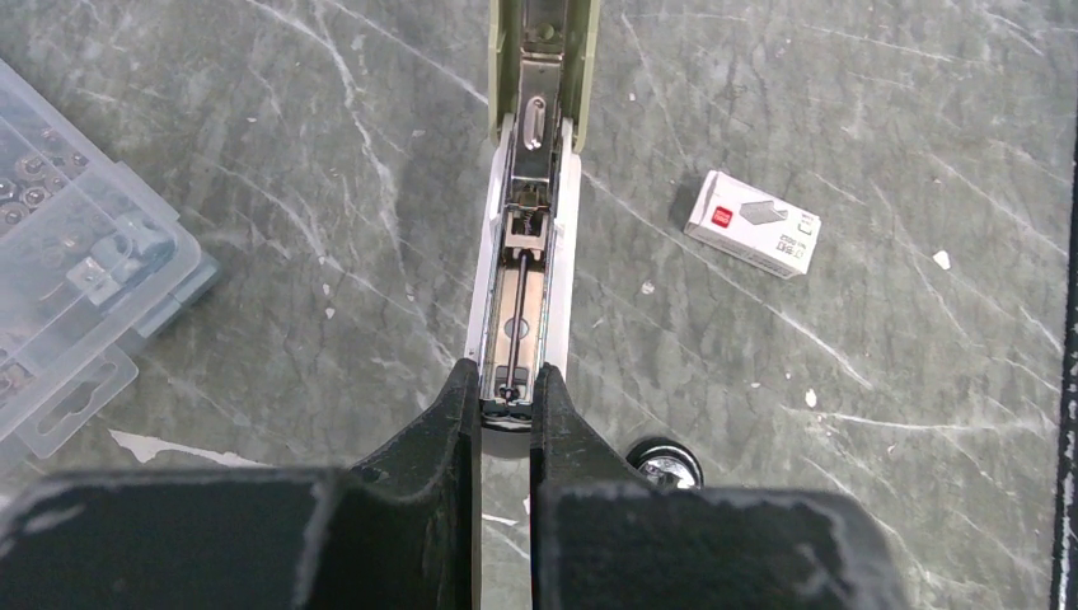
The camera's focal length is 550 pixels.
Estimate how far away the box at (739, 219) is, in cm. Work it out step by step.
Real size ≈ 5.9 cm
Edge pixels: (697, 200), (811, 252)
Apparent size = sqrt((811 - 697)^2 + (252 - 200)^2) = 125 px
Depth = focal length * real size / apparent size = 550 * 5.9 / 125 = 26.0 cm
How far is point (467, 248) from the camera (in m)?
0.254
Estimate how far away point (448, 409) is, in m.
0.106
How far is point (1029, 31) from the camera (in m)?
0.314
